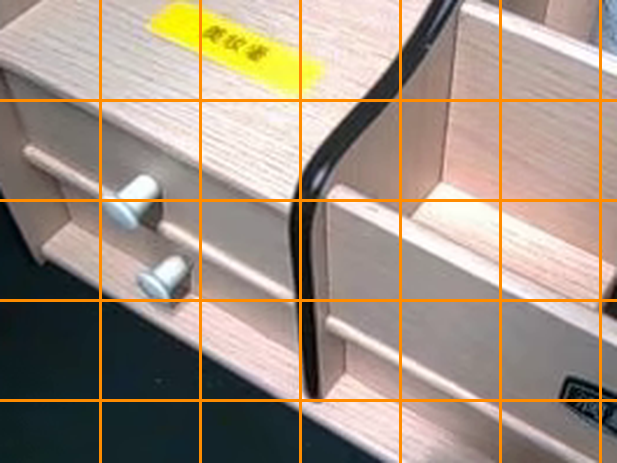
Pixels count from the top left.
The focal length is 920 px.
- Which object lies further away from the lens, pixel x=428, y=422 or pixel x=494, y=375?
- Pixel x=428, y=422
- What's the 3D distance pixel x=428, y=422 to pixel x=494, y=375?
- 0.055 metres
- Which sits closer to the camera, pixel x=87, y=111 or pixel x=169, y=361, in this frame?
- Pixel x=87, y=111
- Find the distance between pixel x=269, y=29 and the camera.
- 0.253 metres
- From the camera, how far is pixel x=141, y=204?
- 0.245 metres
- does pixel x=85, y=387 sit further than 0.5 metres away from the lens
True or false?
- False
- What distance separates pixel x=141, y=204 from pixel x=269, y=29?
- 0.058 metres
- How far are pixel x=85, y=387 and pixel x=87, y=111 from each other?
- 0.086 metres
